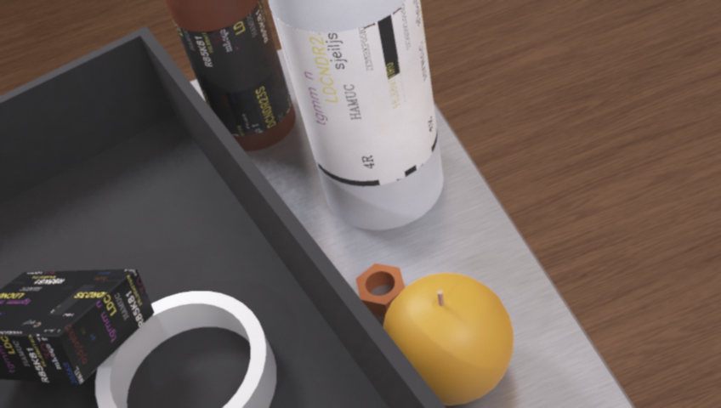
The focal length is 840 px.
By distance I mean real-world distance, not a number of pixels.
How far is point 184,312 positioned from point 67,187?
0.166 meters

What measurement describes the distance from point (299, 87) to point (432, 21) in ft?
5.527

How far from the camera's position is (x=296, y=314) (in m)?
0.480

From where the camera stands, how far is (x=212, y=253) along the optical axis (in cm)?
51.9

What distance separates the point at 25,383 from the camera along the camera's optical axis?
0.479 metres

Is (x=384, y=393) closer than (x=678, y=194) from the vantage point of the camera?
Yes

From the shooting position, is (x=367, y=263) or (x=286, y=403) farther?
(x=367, y=263)

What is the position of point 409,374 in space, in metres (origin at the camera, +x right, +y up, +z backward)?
(0.021, -0.073, -0.361)

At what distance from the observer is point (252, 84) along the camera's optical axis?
1.765 feet

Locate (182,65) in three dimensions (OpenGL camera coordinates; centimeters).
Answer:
(-44.8, 34.7, -212.2)

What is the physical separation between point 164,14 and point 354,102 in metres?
1.979

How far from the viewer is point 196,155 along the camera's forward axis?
580 millimetres

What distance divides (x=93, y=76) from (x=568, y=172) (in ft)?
4.174

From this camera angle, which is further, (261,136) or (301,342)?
(261,136)

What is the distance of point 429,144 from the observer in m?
0.487

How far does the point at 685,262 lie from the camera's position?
1.503m

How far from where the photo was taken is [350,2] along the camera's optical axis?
0.390 meters
